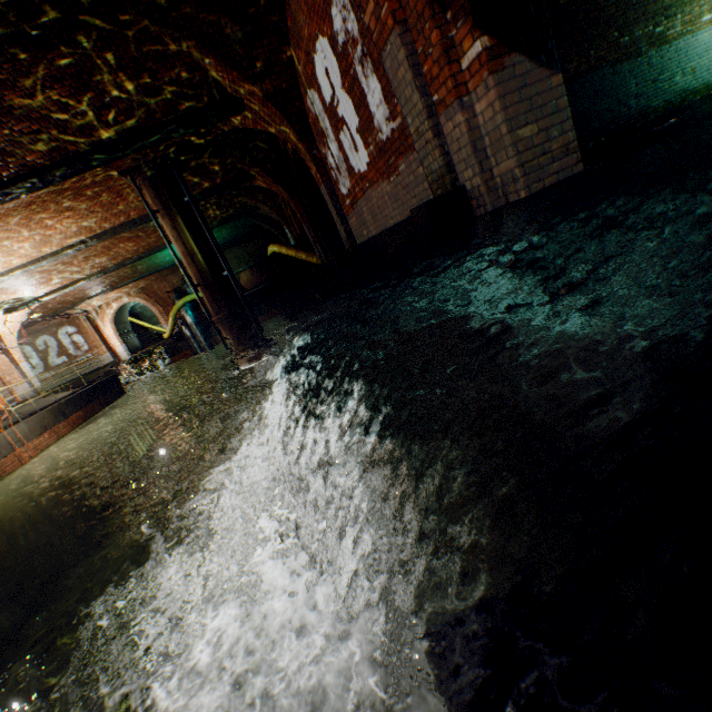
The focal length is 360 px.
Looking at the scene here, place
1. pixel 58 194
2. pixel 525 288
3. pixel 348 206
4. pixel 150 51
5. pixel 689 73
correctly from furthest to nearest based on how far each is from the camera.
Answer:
pixel 689 73 > pixel 58 194 > pixel 348 206 > pixel 150 51 > pixel 525 288

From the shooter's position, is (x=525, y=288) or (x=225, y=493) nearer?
(x=525, y=288)

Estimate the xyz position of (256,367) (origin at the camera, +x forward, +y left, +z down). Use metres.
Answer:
(10.91, 3.05, 0.36)

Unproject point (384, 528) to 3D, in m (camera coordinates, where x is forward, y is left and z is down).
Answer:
(2.46, -0.20, 1.19)

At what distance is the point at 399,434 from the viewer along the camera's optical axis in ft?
6.75

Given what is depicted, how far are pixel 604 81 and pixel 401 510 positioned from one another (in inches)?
478

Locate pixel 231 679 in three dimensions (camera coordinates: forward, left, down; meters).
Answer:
(6.47, 2.26, 5.88)

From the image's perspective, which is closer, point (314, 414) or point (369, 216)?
point (369, 216)

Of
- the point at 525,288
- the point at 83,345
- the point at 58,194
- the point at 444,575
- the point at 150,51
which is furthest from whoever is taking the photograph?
the point at 83,345

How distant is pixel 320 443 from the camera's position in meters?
12.3

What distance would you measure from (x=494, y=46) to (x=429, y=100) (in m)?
0.74

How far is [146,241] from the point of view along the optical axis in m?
15.5

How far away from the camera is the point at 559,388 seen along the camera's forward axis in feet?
5.08

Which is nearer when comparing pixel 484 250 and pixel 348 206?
pixel 484 250

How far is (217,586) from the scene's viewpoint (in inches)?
343

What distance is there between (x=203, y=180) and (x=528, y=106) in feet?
36.5

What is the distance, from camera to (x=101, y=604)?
31.5 feet

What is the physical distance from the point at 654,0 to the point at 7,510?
73.1 feet

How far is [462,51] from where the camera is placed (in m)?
3.06

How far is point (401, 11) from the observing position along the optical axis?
329 cm

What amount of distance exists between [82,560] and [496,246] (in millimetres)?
14960

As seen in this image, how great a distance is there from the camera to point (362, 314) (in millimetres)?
3109

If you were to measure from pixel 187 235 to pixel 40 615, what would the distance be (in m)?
10.9
